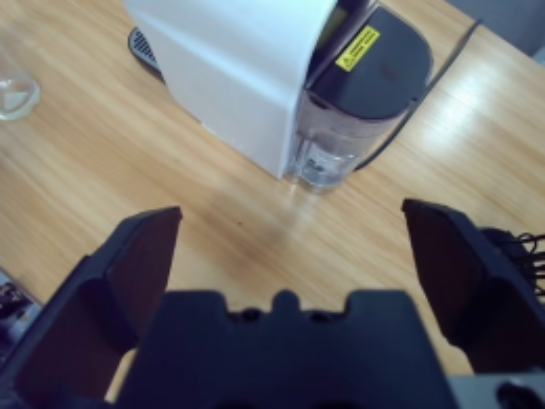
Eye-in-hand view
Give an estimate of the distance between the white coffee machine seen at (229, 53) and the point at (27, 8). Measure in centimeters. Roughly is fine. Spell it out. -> Forty-one centimetres.
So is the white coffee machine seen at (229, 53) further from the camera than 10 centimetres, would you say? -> Yes.
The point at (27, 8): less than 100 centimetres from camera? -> Yes.
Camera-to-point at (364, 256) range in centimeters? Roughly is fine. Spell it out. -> Thirty-four centimetres.
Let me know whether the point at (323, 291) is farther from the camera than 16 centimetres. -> Yes.
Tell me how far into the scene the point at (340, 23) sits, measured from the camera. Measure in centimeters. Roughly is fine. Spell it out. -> Twenty-three centimetres.
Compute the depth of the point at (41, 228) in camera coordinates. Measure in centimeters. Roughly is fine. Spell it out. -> Thirty-three centimetres.
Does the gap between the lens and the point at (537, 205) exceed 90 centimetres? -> No.
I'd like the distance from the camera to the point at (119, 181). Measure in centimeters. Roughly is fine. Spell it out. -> Thirty-five centimetres.
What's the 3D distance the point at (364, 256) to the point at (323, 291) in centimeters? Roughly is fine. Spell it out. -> Seven centimetres.
